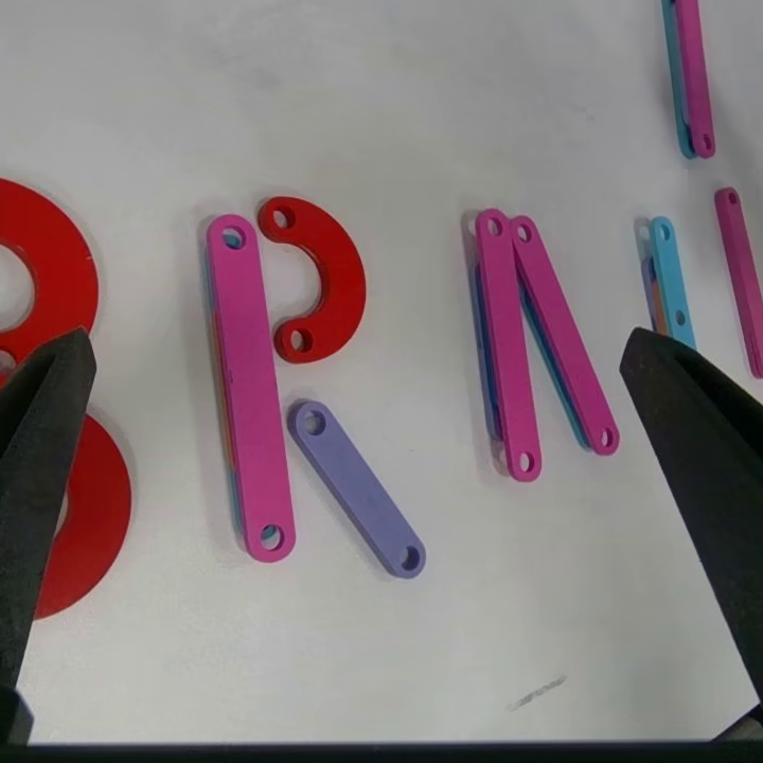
Give me the width of the pink bar at x=236, y=273, please.
Answer:
21 millimetres.
